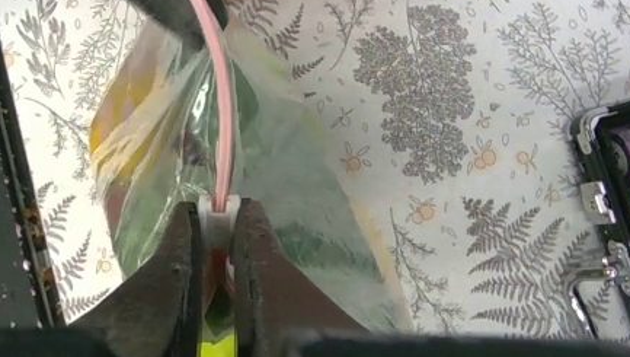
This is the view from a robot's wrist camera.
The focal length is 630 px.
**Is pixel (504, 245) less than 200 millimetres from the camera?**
No

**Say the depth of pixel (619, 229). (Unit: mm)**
438 millimetres

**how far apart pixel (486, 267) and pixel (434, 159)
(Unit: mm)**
83 millimetres

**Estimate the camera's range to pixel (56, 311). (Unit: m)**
0.442 metres

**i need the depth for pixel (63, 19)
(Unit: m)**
0.454 metres

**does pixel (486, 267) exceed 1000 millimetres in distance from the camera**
No

